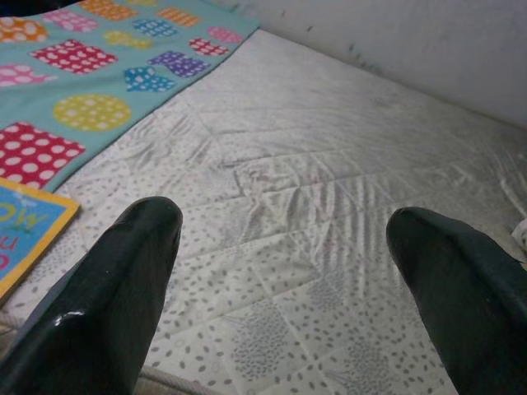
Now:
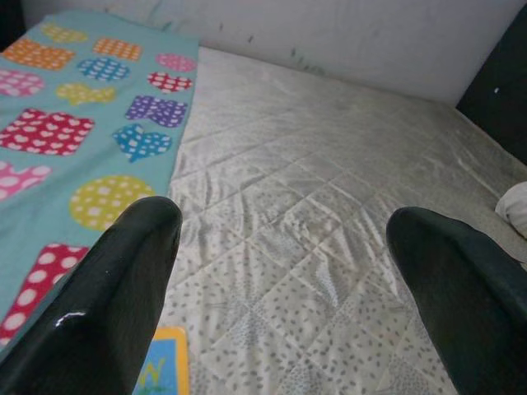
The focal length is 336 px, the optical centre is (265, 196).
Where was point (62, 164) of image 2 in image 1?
[68, 77]
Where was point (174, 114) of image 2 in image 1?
[193, 70]
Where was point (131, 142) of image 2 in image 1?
[137, 78]
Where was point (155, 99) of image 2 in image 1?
[184, 56]
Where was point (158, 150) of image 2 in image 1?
[158, 89]
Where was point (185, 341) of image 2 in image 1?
[74, 212]
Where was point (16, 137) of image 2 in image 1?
[49, 54]
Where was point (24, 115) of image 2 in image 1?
[66, 43]
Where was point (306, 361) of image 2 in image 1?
hidden
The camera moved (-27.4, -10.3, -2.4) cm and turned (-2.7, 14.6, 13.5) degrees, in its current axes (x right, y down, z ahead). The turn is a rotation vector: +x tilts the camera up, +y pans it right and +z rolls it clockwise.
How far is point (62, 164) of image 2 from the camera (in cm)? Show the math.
In image 1: (68, 77)
Lens distortion: small
With the camera's turn undone = (68, 77) rotated by (2.7, -14.6, -13.5) degrees = (-109, 103)
Parallax in x = -109 - 62 = -171 px
Pixels from centre = -109 - 265 = -374 px
Depth = (focal length · move right - pixels from centre · move ahead) / parallax = (336 · (-27.4) - (-374) · (-2.4)) / (-171) = (-9206.4 - 897.6) / (-171) = -10104 / (-171) = 59.1 cm
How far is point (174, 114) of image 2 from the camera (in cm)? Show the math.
In image 1: (193, 70)
Lens distortion: small
With the camera's turn undone = (193, 70) rotated by (2.7, -14.6, -13.5) degrees = (60, 71)
Parallax in x = 60 - 174 = -114 px
Pixels from centre = 60 - 265 = -205 px
Depth = (focal length · move right - pixels from centre · move ahead) / parallax = (336 · (-27.4) - (-205) · (-2.4)) / (-114) = (-9206.4 - 492) / (-114) = -9698.4 / (-114) = 85.1 cm
